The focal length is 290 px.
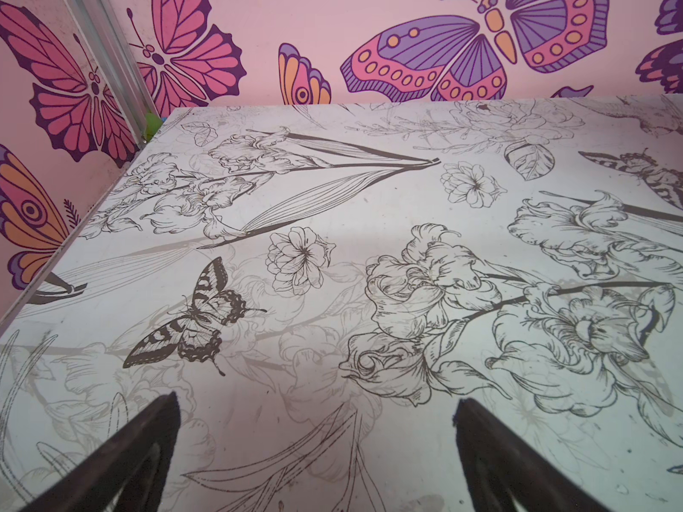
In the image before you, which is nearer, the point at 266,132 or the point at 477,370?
the point at 477,370

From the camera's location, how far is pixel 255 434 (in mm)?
151

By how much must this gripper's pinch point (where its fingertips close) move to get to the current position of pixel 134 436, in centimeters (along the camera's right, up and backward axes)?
(-4.4, 0.5, 2.4)

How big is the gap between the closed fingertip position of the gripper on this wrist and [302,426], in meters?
0.07

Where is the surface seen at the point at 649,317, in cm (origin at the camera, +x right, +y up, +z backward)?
(19.2, -3.6, -20.1)

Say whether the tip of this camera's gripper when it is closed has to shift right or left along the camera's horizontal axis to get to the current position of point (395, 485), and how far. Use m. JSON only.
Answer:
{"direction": "right", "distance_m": 0.035}

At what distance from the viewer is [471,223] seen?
0.25 meters

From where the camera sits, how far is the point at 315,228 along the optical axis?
0.24 meters

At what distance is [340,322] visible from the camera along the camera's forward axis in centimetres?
19.2

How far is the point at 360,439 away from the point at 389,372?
0.124 feet

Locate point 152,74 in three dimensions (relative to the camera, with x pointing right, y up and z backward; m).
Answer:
(-0.261, 0.235, -0.368)

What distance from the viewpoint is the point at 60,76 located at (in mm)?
284

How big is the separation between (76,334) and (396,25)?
42.6 cm

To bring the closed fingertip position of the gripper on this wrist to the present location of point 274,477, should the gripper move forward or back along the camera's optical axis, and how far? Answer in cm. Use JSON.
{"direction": "forward", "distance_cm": 4.6}

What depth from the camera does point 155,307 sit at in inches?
7.65

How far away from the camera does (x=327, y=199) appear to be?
0.875 feet

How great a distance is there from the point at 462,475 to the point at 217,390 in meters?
0.13

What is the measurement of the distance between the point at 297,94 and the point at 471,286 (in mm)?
330

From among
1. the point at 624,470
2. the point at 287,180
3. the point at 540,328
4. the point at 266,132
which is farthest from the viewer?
the point at 266,132

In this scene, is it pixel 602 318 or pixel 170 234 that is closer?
pixel 602 318

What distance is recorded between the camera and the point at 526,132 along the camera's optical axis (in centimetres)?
34.0

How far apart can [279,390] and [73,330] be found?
151 mm

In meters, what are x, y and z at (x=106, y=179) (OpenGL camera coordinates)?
(-0.311, 0.095, -0.351)

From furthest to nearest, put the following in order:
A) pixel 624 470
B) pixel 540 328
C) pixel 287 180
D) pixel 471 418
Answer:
pixel 287 180 → pixel 540 328 → pixel 624 470 → pixel 471 418

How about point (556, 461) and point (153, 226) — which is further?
point (153, 226)

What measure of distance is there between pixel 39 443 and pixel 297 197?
22.9cm

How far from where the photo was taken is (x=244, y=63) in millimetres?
365
